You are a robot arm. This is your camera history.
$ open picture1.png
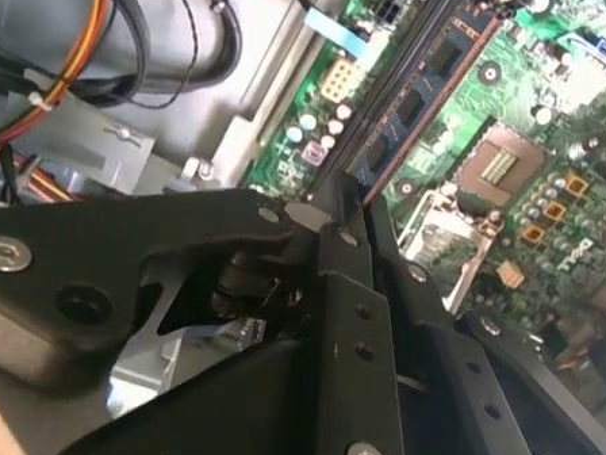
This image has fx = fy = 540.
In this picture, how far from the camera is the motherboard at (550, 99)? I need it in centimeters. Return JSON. {"answer_cm": 27.1}
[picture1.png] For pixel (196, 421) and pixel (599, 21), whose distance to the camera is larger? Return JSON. {"answer": "pixel (599, 21)"}
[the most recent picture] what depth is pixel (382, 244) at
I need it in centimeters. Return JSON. {"answer_cm": 12.8}
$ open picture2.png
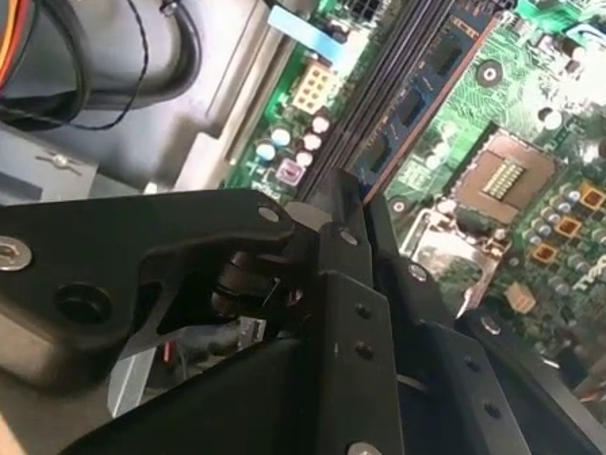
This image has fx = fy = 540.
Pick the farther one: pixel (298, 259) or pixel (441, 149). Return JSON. {"answer": "pixel (441, 149)"}
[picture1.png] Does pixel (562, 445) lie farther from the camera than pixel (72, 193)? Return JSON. {"answer": false}
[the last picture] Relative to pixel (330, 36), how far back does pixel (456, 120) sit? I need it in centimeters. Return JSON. {"answer_cm": 3.5}
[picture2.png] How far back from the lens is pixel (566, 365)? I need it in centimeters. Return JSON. {"answer_cm": 31.1}
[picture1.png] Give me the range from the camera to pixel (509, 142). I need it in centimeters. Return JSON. {"answer_cm": 28.2}
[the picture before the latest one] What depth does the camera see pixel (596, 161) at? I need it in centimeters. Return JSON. {"answer_cm": 29.0}
